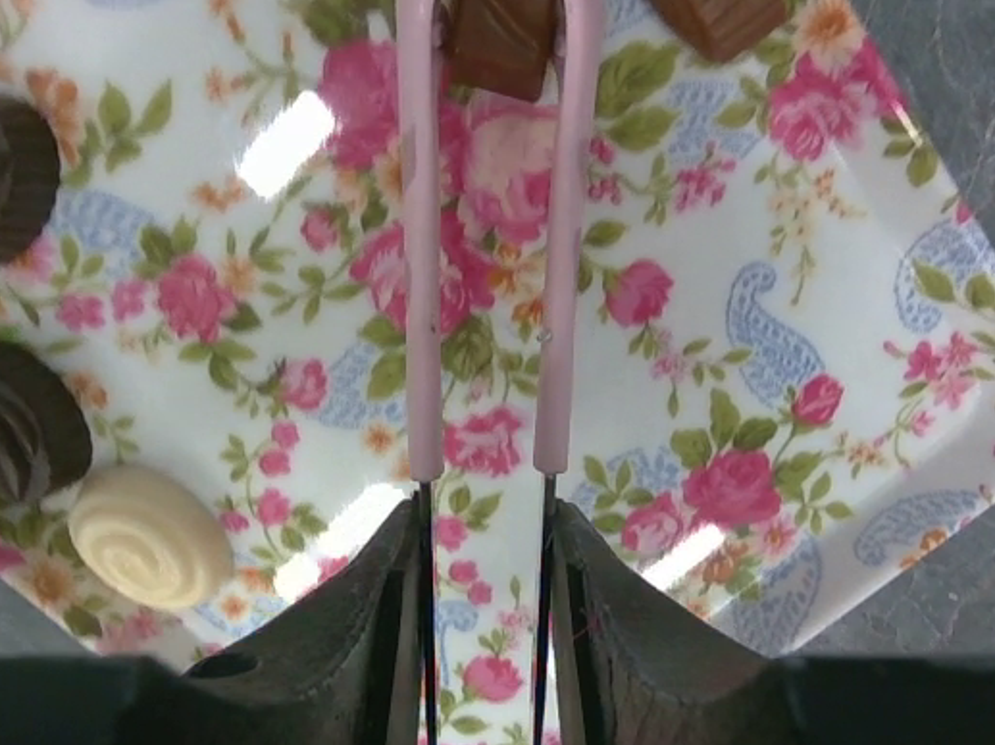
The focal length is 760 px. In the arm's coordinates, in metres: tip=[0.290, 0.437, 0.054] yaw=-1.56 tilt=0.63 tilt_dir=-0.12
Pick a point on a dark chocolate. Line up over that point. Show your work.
Dark chocolate: at (8, 416)
Going straight down, the gripper lands at: (476, 467)
Gap right in the image ≈ -0.098 m
Gap up in the image ≈ 0.019 m
Image right, in the arm's axes = (cos(yaw), sin(yaw)) = (cos(-1.56), sin(-1.56)) = (0.011, -1.000)
Image up, in the arm's axes = (-sin(yaw), cos(yaw)) = (1.000, 0.011)
Move = gap right × image right + gap up × image up = -0.098 × (0.011, -1.000) + 0.019 × (1.000, 0.011) = (0.018, 0.098) m
New position = tip + move = (0.290, 0.437) + (0.018, 0.098) = (0.308, 0.535) m
Length of the move = √(0.018² + 0.098²) = 0.100 m
Lined up already (within 0.02 m)? 0.100 ≥ 0.02, so no
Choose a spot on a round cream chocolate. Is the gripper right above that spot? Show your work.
Round cream chocolate: at (145, 536)
Going straight down, the gripper lands at: (476, 467)
Gap right in the image ≈ -0.074 m
Gap up in the image ≈ -0.009 m
Image right, in the arm's axes = (cos(yaw), sin(yaw)) = (cos(-1.56), sin(-1.56)) = (0.011, -1.000)
Image up, in the arm's axes = (-sin(yaw), cos(yaw)) = (1.000, 0.011)
Move = gap right × image right + gap up × image up = -0.074 × (0.011, -1.000) + (-0.009) × (1.000, 0.011) = (-0.010, 0.074) m
New position = tip + move = (0.290, 0.437) + (-0.010, 0.074) = (0.280, 0.511) m
Length of the move = √((-0.010)² + 0.074²) = 0.075 m
Lined up (within 0.02 m)? 0.075 ≥ 0.02, so no
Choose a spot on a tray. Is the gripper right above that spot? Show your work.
Tray: at (816, 382)
Going straight down, the gripper lands at: (476, 467)
Gap right in the image ≈ 0.083 m
Gap up in the image ≈ 0.019 m
Image right, in the arm's axes = (cos(yaw), sin(yaw)) = (cos(-1.56), sin(-1.56)) = (0.011, -1.000)
Image up, in the arm's axes = (-sin(yaw), cos(yaw)) = (1.000, 0.011)
Move = gap right × image right + gap up × image up = 0.083 × (0.011, -1.000) + 0.019 × (1.000, 0.011) = (0.020, -0.083) m
New position = tip + move = (0.290, 0.437) + (0.020, -0.083) = (0.310, 0.354) m
Length of the move = √(0.020² + (-0.083)²) = 0.085 m
Lined up (within 0.02 m)? 0.085 ≥ 0.02, so no
